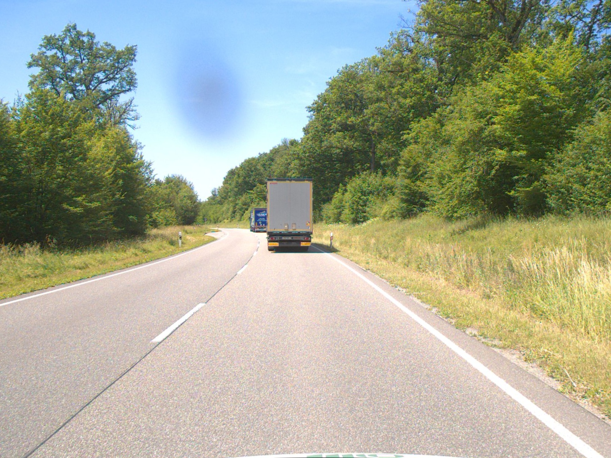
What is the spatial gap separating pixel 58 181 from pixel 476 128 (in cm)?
2470

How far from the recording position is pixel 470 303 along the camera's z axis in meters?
12.3

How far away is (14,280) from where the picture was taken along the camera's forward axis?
1846 cm

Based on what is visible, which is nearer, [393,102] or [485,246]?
[485,246]

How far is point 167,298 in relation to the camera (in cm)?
1321

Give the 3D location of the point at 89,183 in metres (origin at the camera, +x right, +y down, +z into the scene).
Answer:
(-11.65, -2.36, 33.57)

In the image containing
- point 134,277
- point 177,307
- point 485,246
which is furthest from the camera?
point 485,246

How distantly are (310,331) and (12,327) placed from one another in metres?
4.61

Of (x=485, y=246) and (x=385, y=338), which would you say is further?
(x=485, y=246)

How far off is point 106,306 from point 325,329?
16.4 feet

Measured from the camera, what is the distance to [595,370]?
662cm

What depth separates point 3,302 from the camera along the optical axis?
12.7 m

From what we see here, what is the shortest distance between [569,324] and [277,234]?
24259mm

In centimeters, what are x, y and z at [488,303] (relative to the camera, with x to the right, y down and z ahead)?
(386, 149, 1290)

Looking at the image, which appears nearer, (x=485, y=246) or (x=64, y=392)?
(x=64, y=392)

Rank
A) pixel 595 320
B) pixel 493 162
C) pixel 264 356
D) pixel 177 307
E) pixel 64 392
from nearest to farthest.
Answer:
pixel 64 392 → pixel 264 356 → pixel 595 320 → pixel 177 307 → pixel 493 162

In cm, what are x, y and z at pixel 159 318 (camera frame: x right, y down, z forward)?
(-243, 141, 1035)

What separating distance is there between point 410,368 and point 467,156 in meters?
22.0

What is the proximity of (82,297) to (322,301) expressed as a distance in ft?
17.2

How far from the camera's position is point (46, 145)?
3361 cm

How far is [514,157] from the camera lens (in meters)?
25.2

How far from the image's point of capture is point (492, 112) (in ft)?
90.6

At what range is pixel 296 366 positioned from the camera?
22.2 ft
